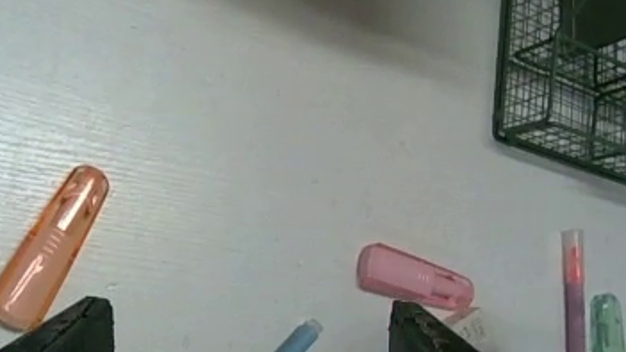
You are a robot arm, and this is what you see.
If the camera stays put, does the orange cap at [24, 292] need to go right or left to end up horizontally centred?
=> right
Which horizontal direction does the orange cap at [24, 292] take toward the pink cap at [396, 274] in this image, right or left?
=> right
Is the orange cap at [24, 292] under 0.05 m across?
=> yep
